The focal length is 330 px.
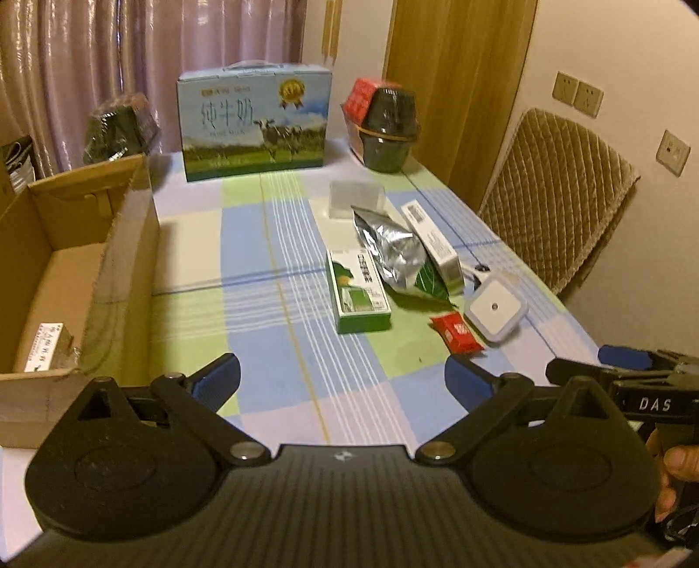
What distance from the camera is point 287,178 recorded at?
580 millimetres

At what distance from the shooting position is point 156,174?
55.7cm

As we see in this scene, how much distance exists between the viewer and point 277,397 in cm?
28.1

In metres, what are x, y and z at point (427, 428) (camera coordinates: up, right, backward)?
(-0.140, 0.076, -0.270)

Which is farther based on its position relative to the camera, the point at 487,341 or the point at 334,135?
the point at 334,135

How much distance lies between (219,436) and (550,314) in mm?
463

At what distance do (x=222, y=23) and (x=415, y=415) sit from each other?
1526mm

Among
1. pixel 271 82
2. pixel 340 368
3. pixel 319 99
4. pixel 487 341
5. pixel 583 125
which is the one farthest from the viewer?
pixel 583 125

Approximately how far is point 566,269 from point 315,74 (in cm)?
78.0

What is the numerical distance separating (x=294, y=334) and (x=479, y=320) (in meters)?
0.208

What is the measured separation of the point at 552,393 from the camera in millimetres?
79

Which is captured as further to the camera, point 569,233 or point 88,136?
point 569,233

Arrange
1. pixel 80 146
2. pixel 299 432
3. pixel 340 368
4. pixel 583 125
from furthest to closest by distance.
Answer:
pixel 80 146 > pixel 583 125 > pixel 340 368 > pixel 299 432

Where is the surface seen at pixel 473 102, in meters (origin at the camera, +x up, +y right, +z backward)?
(0.516, 0.383, -0.817)

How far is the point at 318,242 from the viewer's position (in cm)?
45.7

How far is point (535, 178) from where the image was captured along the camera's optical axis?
0.804 metres

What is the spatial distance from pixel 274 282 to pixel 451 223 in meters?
0.317

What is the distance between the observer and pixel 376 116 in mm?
562

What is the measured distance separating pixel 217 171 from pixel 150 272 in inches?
10.68

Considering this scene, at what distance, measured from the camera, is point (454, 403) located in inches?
11.46

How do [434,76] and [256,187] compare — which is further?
[434,76]

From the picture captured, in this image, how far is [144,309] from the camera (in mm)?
304

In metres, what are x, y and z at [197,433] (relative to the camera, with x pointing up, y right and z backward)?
(-0.036, -0.034, -0.064)
